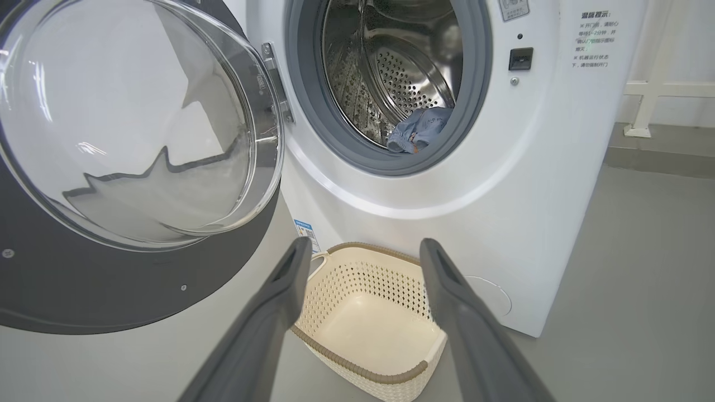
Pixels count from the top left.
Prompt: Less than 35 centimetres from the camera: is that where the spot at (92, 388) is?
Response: no

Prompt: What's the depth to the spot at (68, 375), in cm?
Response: 56.1 centimetres

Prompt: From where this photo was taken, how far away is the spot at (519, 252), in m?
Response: 0.379 metres

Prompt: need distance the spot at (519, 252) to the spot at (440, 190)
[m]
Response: 0.138 metres

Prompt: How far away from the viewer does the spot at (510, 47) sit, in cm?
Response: 27.8 centimetres

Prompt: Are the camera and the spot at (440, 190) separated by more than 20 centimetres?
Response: yes

